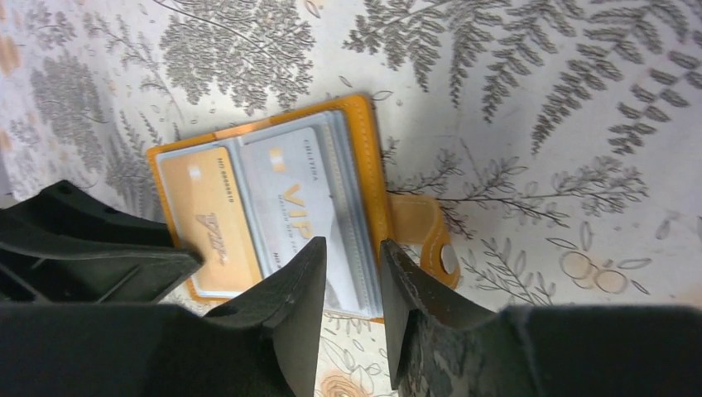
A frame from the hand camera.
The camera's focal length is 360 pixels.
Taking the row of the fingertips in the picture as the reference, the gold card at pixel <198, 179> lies above it.
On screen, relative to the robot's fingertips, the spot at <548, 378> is lower.
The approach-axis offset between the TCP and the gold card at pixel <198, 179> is 5.6 cm.
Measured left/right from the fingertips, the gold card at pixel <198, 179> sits 8.7 cm left.
